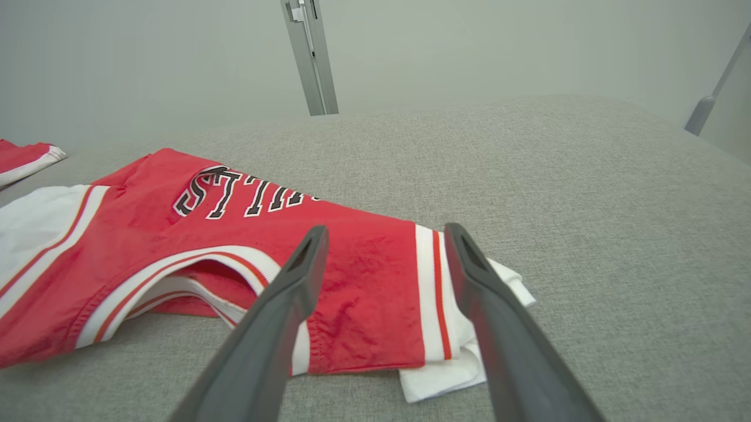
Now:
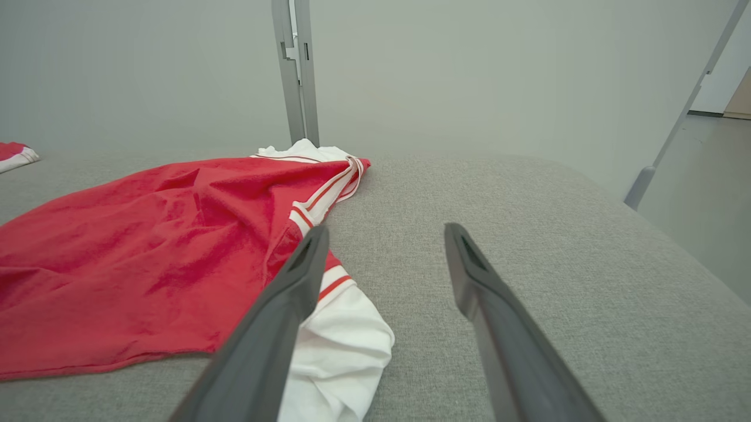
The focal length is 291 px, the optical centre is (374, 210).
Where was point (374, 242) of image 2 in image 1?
[414, 200]
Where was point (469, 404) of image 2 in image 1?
hidden
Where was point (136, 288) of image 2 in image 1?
hidden
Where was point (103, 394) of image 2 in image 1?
[148, 382]
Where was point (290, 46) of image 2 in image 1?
[295, 6]
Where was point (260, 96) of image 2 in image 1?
[272, 67]
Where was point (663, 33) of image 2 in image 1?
out of view
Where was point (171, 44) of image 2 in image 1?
[175, 24]
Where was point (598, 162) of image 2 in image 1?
[650, 96]
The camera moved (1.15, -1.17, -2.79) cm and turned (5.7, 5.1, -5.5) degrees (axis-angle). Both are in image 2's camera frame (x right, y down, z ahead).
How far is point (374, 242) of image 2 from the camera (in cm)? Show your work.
Same point in image 1: (414, 200)
Lens distortion: small
Corrected for the turn = (414, 200) rotated by (-5.7, -5.1, 5.5) degrees = (387, 232)
Parallax in x = 387 − 374 = 13 px
Pixels from centre = 387 − 374 = 13 px
Depth = (focal length × move right − pixels from centre × move ahead) ÷ parallax = (291 × 1.15 − 13 × (-2.79)) ÷ 13 = (334.65 − (-36.27)) ÷ 13 = 370.92 ÷ 13 = 28.5 cm
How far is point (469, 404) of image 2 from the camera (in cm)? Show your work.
Same point in image 1: hidden, so can't triangulate
Depth by eye ≈ 17.4 cm
